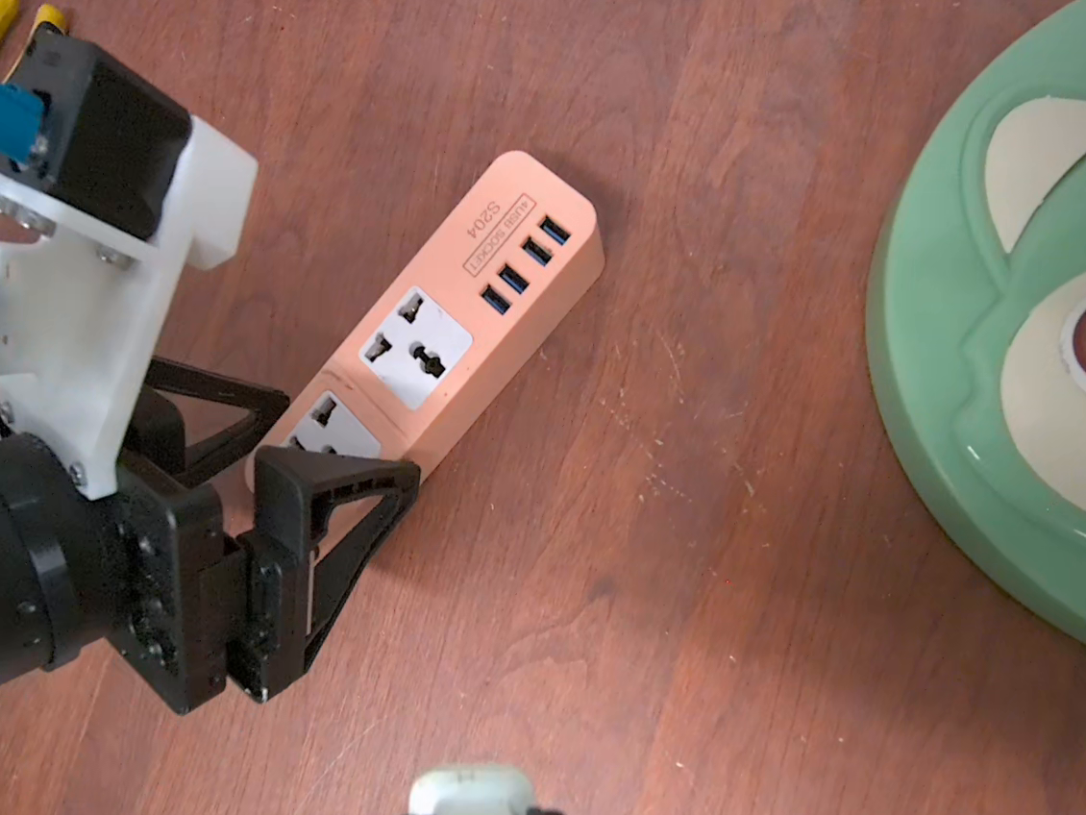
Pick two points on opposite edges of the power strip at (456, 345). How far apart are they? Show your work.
Real span: about 5.5 cm
Edge pixels: (387, 288), (504, 386)
Span in the image = sqrt((504 - 387)^2 + (386 - 288)^2) = 153 px
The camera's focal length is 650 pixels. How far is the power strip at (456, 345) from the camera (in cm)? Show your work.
Distance from the camera = focal length * real span / span in the image = 650 * 5.5 / 153 = 23.4 cm
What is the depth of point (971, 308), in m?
0.200
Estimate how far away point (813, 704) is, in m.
0.217
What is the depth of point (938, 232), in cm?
20.7
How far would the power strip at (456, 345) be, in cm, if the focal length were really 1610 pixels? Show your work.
Distance from the camera = focal length * real span / span in the image = 1610 * 5.5 / 153 = 57.9 cm
